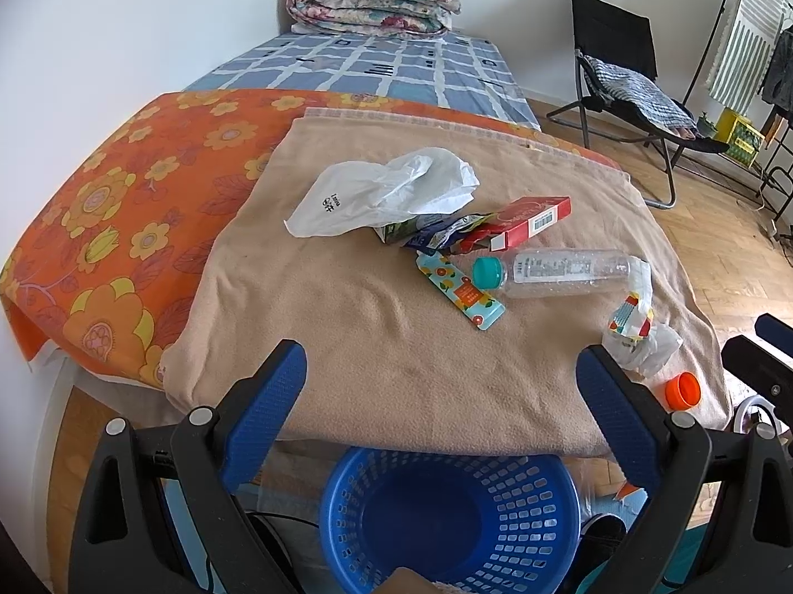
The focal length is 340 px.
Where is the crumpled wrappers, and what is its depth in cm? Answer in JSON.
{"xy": [437, 233], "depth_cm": 34.8}
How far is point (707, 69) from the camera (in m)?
1.30
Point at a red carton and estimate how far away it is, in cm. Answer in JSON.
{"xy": [521, 222], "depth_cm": 34.5}
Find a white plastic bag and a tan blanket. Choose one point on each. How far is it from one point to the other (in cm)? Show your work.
White plastic bag: at (381, 191), depth: about 31.5 cm
Tan blanket: at (381, 344), depth: about 29.4 cm
Offset in the image plane: about 13.8 cm
Depth offset = 31.5 - 29.4 = 2.1 cm
Distance = sqrt(offset in the image plane^2 + depth offset^2) = sqrt(13.8^2 + 2.1^2) = 14.0 cm
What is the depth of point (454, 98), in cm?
81.3
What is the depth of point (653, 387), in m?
0.31
